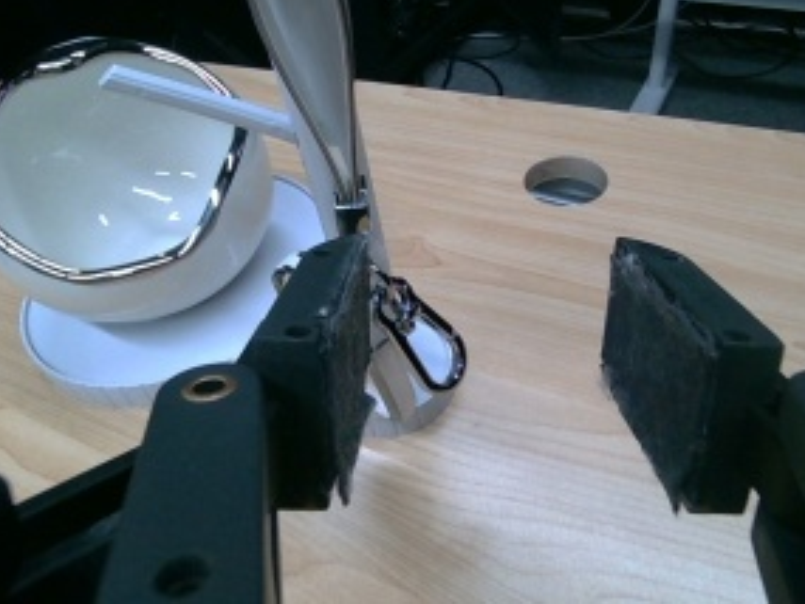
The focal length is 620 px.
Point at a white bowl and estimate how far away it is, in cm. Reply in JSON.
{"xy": [117, 187], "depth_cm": 32.8}
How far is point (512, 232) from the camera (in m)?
0.344
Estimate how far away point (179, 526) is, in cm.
5.1
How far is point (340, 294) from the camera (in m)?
0.086
